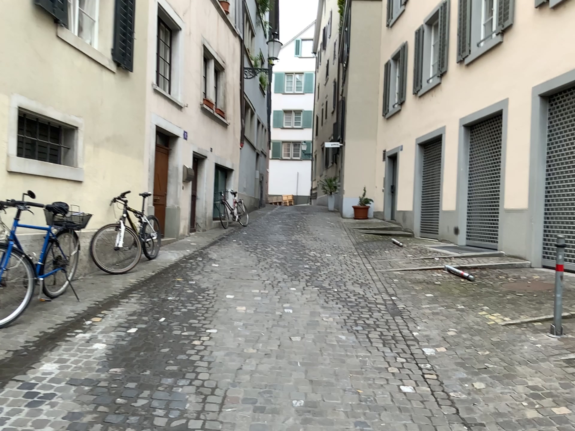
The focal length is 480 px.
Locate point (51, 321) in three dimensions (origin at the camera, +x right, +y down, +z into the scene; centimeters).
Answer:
(-202, 92, 418)

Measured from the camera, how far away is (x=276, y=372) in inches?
131

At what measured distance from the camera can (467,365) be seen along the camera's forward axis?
353cm

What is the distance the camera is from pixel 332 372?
3369 mm

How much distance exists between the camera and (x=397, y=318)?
15.4 ft

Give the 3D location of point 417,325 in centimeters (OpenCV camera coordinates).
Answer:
(126, 103, 448)

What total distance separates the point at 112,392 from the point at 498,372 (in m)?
2.62

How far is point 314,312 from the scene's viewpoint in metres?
4.89

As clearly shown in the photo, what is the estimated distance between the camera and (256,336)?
13.3 feet

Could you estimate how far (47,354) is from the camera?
3.46m

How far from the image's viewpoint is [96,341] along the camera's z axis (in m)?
3.78

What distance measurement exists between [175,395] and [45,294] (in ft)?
8.78

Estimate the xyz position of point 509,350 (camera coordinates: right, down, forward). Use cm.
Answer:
(180, 107, 379)

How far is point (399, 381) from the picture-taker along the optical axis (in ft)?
10.7
